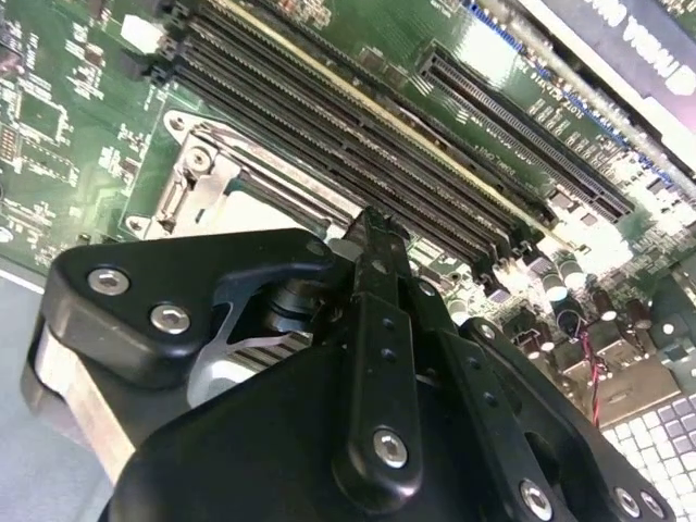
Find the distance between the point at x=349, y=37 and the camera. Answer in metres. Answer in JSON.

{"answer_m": 0.131}

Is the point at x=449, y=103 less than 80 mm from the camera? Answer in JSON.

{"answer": false}

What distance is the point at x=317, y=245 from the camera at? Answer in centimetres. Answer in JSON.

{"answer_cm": 11.2}

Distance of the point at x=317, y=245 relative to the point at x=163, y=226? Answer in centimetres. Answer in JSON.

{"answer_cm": 9.5}

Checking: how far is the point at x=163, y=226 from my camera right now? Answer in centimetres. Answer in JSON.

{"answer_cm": 17.8}

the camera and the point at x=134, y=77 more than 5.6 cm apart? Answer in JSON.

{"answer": true}

